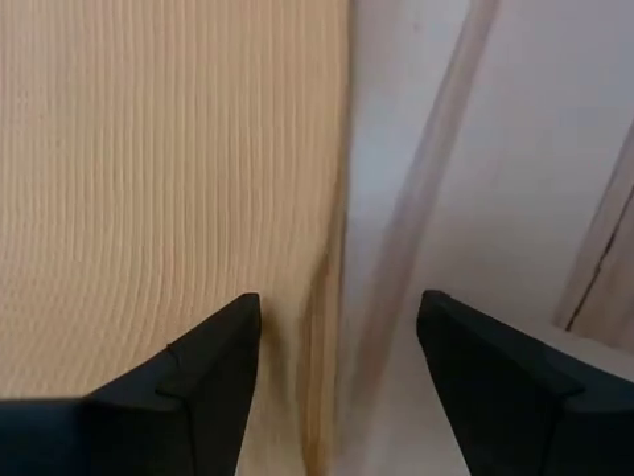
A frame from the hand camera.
Does point [52, 58] sit beyond the 10 centimetres mark from the camera? Answer: yes
Of point [415, 155] and point [231, 398], is the latter farther from the camera? Answer: no
Can you tell how far point [184, 243] is from the camera? Answer: 11.7 centimetres
is point [498, 247] behind point [145, 177] depth-wise Answer: no
